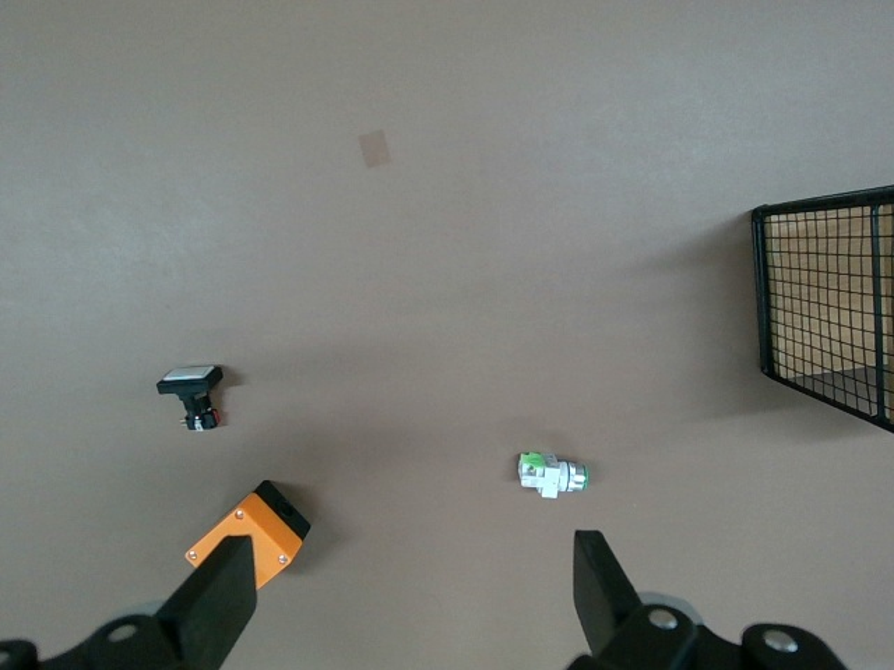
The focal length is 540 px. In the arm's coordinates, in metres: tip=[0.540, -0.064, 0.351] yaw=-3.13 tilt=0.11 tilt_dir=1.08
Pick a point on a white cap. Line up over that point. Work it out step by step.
White cap: pixel (190, 387)
Where the gripper would land: (461, 335)
Error right in the image ≈ -0.253 m
Error up in the image ≈ -0.041 m
Image right, in the arm's axes = (cos(yaw), sin(yaw)) = (cos(-3.13), sin(-3.13)) = (-1.000, -0.012)
Image up, in the arm's axes = (-sin(yaw), cos(yaw)) = (0.012, -1.000)
Move = error right × image right + error up × image up = -0.253 × (-1.000, -0.012) + (-0.041) × (0.012, -1.000) = (0.253, 0.044) m
Target = tip + move = (0.540, -0.064) + (0.253, 0.044) = (0.793, -0.020) m
Length of the move = √(0.253² + 0.044²) = 0.257 m
Lined up to begin with (within 0.02 m)? 0.257 ≥ 0.02, so no
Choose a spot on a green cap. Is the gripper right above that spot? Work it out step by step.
Green cap: pixel (552, 476)
Where the gripper would land: (461, 335)
Error right in the image ≈ 0.085 m
Error up in the image ≈ -0.127 m
Image right, in the arm's axes = (cos(yaw), sin(yaw)) = (cos(-3.13), sin(-3.13)) = (-1.000, -0.012)
Image up, in the arm's axes = (-sin(yaw), cos(yaw)) = (0.012, -1.000)
Move = error right × image right + error up × image up = 0.085 × (-1.000, -0.012) + (-0.127) × (0.012, -1.000) = (-0.087, 0.126) m
Target = tip + move = (0.540, -0.064) + (-0.087, 0.126) = (0.453, 0.062) m
Length of the move = √((-0.087)² + 0.126²) = 0.153 m
Lined up (within 0.02 m)? 0.153 ≥ 0.02, so no
